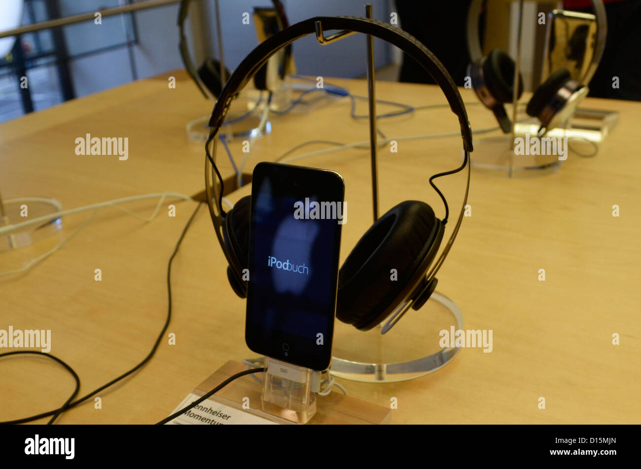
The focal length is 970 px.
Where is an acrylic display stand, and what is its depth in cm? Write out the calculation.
Location: (324, 404)
Opposite edges: (199, 385), (390, 419)
Span in the image = √((390 − 199)² + (419 − 385)²) = 194 px
Real span ≈ 11.8 cm
Depth = focal length × real span / span in the image = 970 × 11.8 / 194 = 59.0 cm
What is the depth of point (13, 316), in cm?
72.4
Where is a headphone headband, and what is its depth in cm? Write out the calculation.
Location: (348, 27)
Opposite edges: (213, 111), (461, 98)
Span in the image = √((461 − 213)² + (111 − 98)²) = 248 px
Real span ≈ 14.7 cm
Depth = focal length × real span / span in the image = 970 × 14.7 / 248 = 57.5 cm
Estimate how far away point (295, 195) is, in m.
0.568
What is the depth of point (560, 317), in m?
0.690
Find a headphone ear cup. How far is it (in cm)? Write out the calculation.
Location: (379, 259)
Opposite edges: (346, 322), (427, 204)
Span in the image = √((427 − 346)² + (322 − 204)²) = 143 px
Real span ≈ 8.6 cm
Depth = focal length × real span / span in the image = 970 × 8.6 / 143 = 58.3 cm
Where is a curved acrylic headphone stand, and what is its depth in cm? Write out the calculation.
Location: (397, 345)
Opposite edges: (329, 368), (461, 323)
Span in the image = √((461 − 329)² + (368 − 323)²) = 139 px
Real span ≈ 9.6 cm
Depth = focal length × real span / span in the image = 970 × 9.6 / 139 = 67.0 cm
